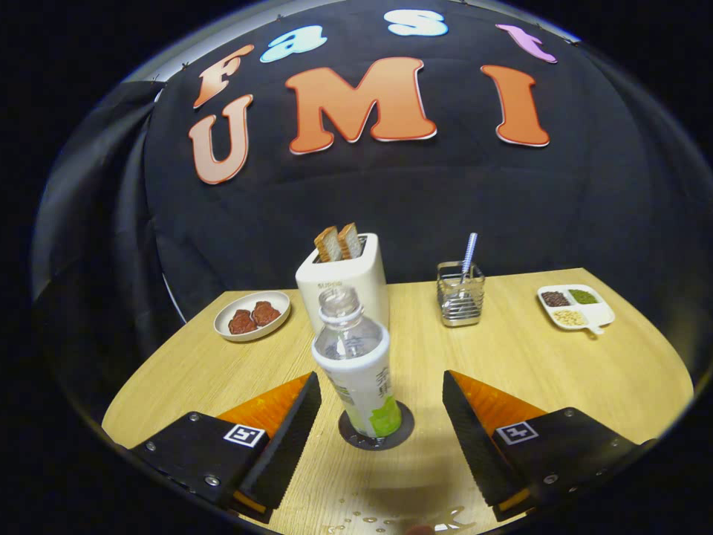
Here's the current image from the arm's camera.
> Compare the depth of the divided dish at pixel (575, 306) and the dark round coaster at pixel (402, 435); which is closer to the camera? Answer in a sentence.
The dark round coaster is nearer the lens.
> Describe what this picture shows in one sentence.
A gripper's two jaws reach toward a clear bottle with a white and green label on a wooden table, with a white toaster, dishes of food and a glass behind it, in front of a black backdrop with colourful letters.
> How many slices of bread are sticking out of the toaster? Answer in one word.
Two
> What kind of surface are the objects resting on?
They are resting on a light wooden tabletop.
